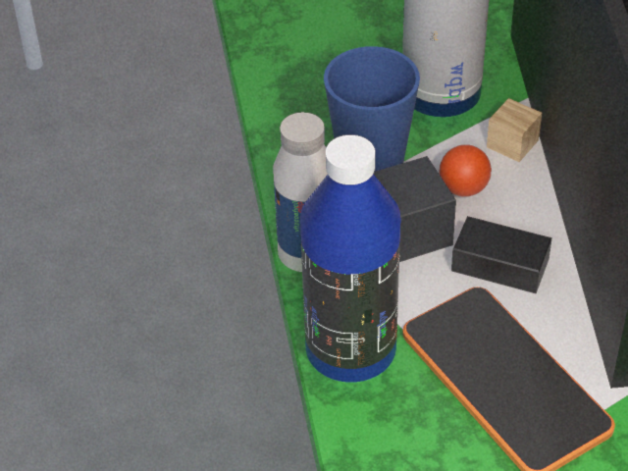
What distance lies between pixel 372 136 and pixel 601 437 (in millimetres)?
280

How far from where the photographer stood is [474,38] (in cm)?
113.6

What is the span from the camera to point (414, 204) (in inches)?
41.32

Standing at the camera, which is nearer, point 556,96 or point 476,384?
point 476,384

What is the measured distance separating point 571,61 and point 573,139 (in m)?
0.057

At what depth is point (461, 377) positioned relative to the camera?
3.266 ft

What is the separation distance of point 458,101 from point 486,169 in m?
0.097

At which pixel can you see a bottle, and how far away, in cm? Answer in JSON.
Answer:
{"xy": [350, 266], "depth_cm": 91.8}

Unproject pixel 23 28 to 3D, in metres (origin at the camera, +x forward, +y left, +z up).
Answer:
(2.535, 0.506, 0.359)

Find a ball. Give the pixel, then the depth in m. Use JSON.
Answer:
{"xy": [465, 170], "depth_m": 1.095}

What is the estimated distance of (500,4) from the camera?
128.5cm

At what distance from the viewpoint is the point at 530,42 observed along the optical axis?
1173 mm

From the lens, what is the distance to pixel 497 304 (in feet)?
3.408

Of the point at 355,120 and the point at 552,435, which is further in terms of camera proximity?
the point at 355,120

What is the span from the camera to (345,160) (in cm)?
88.4

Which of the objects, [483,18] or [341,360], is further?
[483,18]

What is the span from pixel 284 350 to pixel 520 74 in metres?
1.008

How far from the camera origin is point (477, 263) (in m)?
1.054

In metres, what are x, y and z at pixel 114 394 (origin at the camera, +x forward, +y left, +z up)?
(2.108, 0.289, -0.230)
